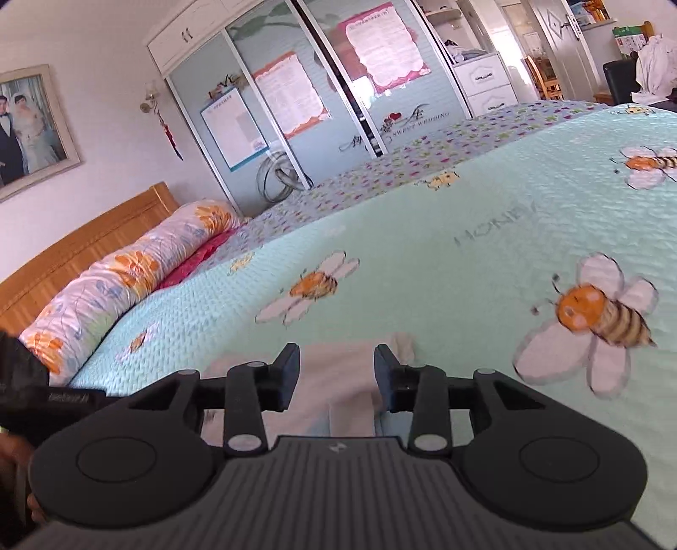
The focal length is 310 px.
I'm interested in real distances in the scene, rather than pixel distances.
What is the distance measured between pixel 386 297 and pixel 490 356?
160mm

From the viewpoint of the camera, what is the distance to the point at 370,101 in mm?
2035

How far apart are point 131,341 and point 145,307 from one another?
27.7cm

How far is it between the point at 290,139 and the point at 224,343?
2210 mm

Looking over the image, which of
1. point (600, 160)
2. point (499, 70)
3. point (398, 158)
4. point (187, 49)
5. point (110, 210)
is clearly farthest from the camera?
point (187, 49)

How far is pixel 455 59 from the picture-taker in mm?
1738

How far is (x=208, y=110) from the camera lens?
226.3 cm

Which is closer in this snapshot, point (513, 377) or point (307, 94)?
point (513, 377)

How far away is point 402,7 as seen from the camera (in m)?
1.60

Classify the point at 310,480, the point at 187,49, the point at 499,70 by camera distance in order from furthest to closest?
the point at 187,49
the point at 499,70
the point at 310,480

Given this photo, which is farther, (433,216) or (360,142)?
(360,142)

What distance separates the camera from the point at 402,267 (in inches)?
15.54

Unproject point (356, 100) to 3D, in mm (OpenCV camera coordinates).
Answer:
(117, -1287, 2049)

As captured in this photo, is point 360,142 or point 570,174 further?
point 360,142

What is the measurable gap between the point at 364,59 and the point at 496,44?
293.1 centimetres

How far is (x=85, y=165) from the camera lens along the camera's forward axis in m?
1.39

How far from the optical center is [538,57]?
3.21 metres

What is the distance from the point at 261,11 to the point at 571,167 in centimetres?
256.7

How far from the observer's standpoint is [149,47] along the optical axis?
195.9 centimetres

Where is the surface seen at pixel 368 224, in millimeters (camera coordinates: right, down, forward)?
(55, -100, 607)

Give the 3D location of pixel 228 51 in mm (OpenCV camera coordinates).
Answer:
(-908, -1829, 1973)

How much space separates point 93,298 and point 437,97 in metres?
2.31

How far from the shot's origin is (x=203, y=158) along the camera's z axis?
97.05 inches
